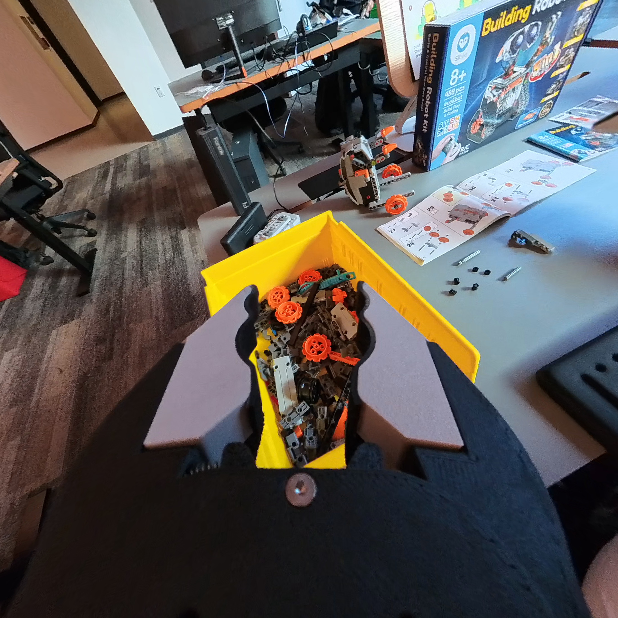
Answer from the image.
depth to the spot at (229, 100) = 139.4 centimetres
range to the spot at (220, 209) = 68.0 centimetres
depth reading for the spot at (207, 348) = 9.0 centimetres
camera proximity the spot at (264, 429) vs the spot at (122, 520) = the spot at (122, 520)
